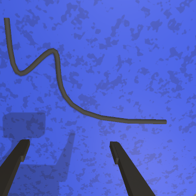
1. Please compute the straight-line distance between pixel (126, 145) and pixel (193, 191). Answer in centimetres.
15.4 cm
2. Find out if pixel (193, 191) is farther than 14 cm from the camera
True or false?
true
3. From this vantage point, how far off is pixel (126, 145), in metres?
Depth: 0.271 m.
